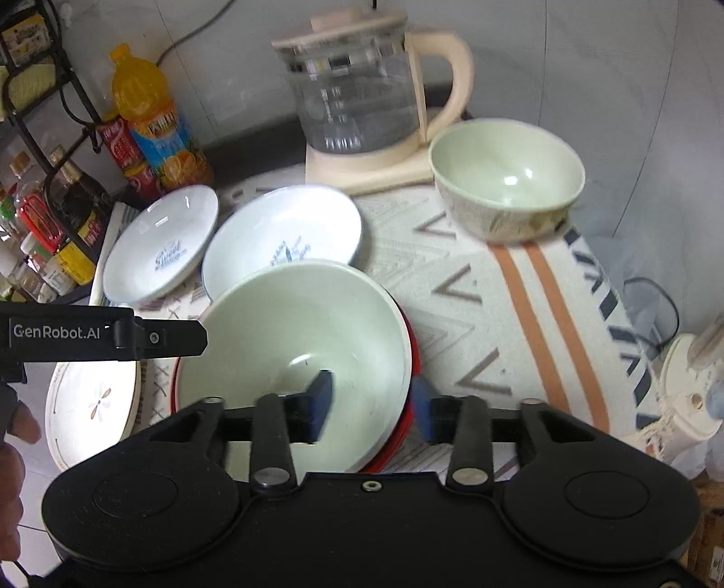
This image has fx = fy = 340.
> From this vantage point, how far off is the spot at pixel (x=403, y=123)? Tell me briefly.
Depth: 32.6 cm.
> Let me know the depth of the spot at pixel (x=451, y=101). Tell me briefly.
Depth: 31.8 cm.
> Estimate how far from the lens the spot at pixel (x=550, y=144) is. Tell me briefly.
That's 28.4 cm.
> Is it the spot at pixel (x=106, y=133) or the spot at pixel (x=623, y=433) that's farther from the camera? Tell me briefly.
Farther: the spot at pixel (x=106, y=133)
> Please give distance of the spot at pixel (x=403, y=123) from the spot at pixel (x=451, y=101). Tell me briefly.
My estimate is 6.2 cm.
